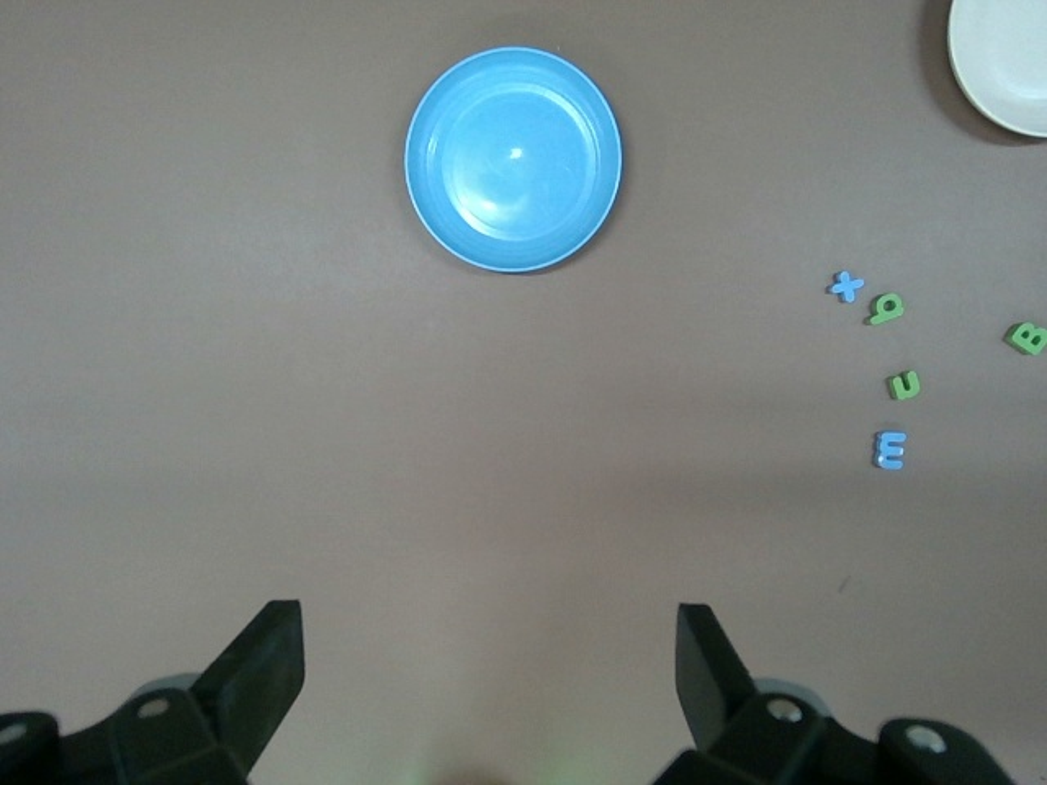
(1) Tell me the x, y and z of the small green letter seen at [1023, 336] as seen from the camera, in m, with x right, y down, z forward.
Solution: (0.478, -0.061, 0.608)
